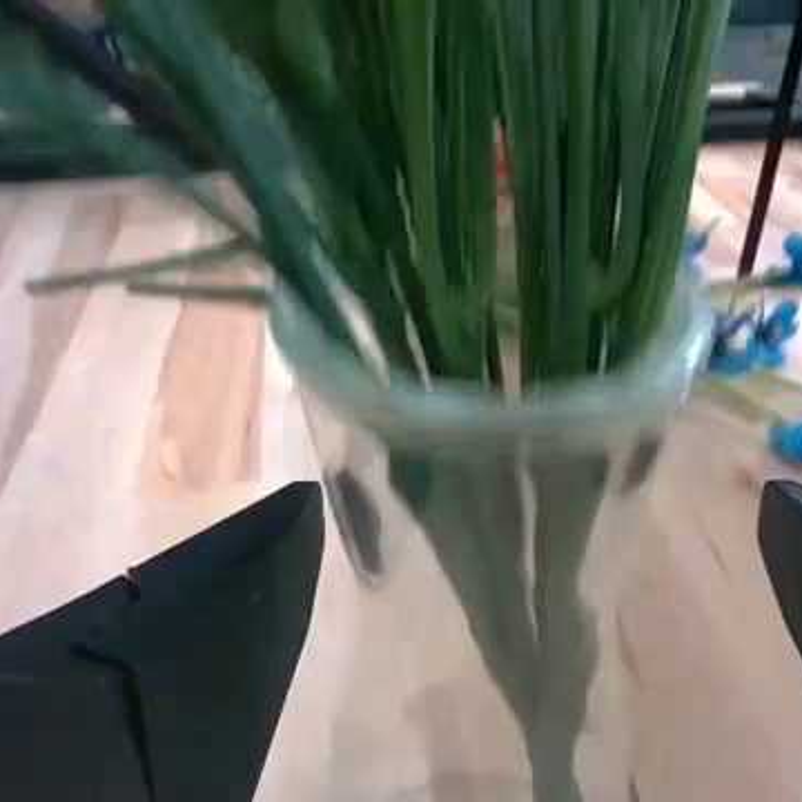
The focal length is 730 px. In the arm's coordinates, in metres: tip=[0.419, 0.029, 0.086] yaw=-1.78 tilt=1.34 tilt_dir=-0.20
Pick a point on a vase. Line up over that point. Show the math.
Vase: pixel (475, 745)
Going straight down, the gripper lands at: (562, 518)
Error right in the image ≈ -0.017 m
Error up in the image ≈ 0.020 m (measured parallel to the ground, though from here the point appears below the landing spot)
Image right, in the arm's axes = (cos(yaw), sin(yaw)) = (cos(-1.78), sin(-1.78)) = (-0.208, -0.978)
Image up, in the arm's axes = (-sin(yaw), cos(yaw)) = (0.978, -0.208)
Move = error right * image right + error up * image up = -0.017 * (-0.208, -0.978) + 0.020 * (0.978, -0.208) = (0.023, 0.012) m
Goal = tip + move = (0.419, 0.029) + (0.023, 0.012) = (0.442, 0.041) m
Distance to move = sqrt(0.023^2 + 0.012^2) = 0.026 m
Lined up already (within 0.02 m)? 0.026 >= 0.02, so no
